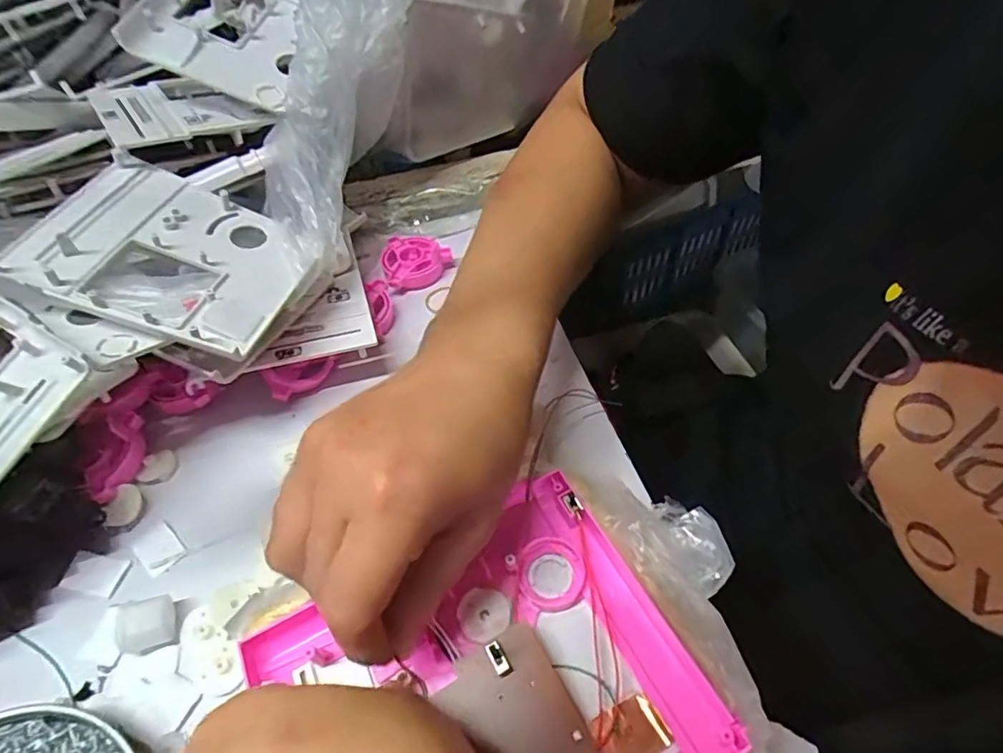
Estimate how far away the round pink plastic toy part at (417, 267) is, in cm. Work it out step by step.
Edge pixels: (380, 264), (454, 264)
Physical size ≈ 5.8 cm
Apparent size = 454 − 380 = 74 px
Focal length ≈ 550 px
Depth = focal length × physical size ÷ apparent size = 550 × 5.8 ÷ 74 = 43.1 cm
